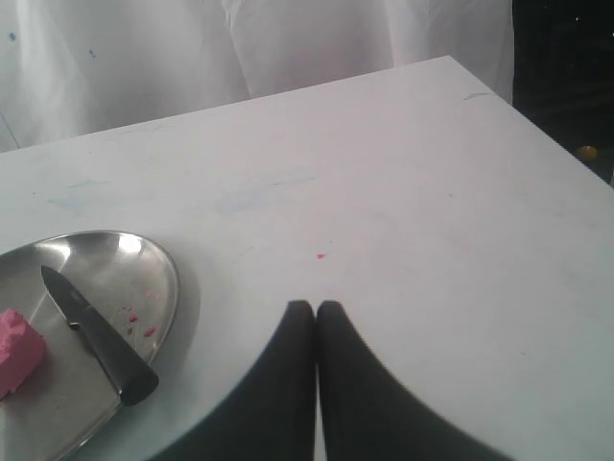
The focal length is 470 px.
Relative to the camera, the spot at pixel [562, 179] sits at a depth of 44.3cm.
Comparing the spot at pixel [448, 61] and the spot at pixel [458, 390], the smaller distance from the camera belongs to the spot at pixel [458, 390].
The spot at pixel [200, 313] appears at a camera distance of 37.7cm.
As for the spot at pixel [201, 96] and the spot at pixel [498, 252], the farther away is the spot at pixel [201, 96].
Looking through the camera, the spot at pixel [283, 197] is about 49.4cm away.
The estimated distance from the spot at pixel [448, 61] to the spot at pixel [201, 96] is 39.2cm.
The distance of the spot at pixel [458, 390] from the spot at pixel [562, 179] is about 25.3cm.
